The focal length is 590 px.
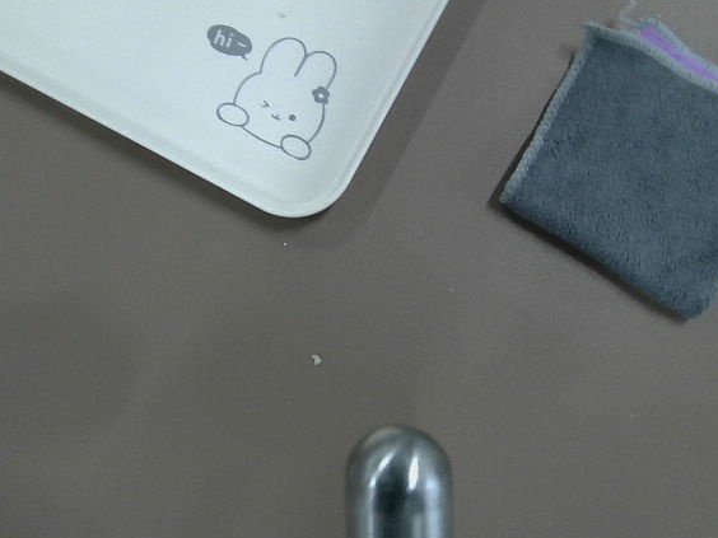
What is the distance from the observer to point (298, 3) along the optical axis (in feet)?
1.14

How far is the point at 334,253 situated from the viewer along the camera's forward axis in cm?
32.7

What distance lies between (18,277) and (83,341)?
0.05 meters

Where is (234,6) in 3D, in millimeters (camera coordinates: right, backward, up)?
(-73, -347, 154)

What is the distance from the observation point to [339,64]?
1.116 feet

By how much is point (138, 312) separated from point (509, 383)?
0.21 metres

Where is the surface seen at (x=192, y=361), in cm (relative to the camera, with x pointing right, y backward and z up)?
(-9.2, -32.2, -5.1)

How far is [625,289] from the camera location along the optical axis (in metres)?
0.32

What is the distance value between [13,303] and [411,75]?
0.857ft

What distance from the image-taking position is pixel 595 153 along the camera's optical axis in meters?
0.32

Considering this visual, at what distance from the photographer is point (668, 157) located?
0.32 meters

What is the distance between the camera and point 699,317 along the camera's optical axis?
1.040 ft

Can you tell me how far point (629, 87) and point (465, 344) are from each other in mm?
165

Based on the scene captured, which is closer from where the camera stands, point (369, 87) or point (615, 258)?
point (615, 258)

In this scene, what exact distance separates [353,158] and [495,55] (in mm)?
102

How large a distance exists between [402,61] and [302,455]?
8.95 inches

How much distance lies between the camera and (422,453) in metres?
0.14

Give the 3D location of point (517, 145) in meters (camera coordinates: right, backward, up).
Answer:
(0.089, -0.333, 0.069)

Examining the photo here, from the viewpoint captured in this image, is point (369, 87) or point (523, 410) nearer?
point (523, 410)

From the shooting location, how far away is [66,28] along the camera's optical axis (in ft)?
1.15

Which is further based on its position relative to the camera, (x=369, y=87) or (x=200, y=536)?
(x=369, y=87)
